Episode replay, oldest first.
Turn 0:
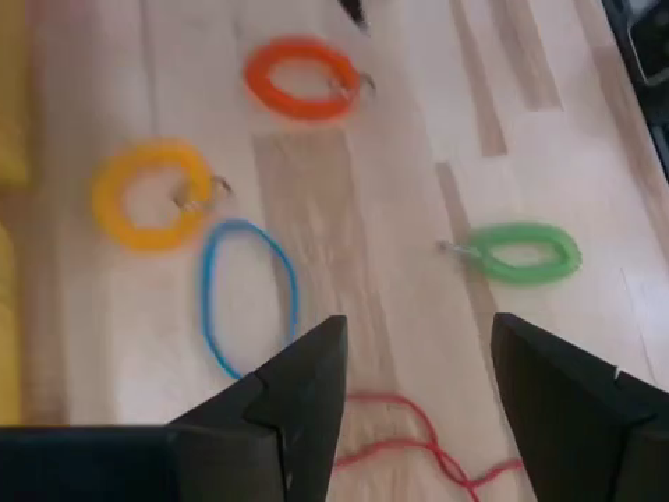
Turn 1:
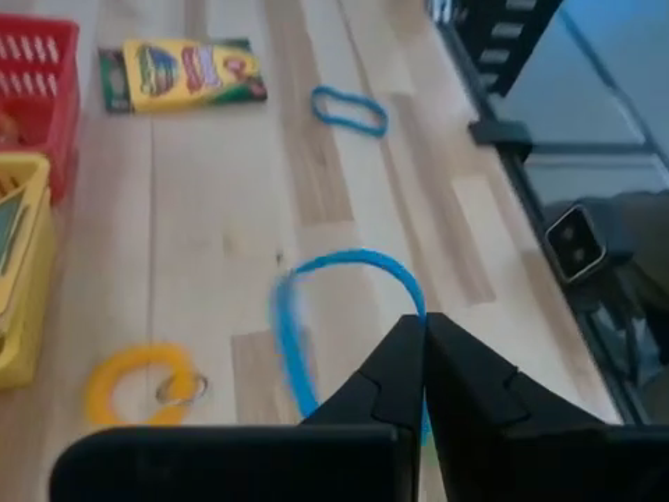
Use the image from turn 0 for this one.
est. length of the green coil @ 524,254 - 6.3 centimeters
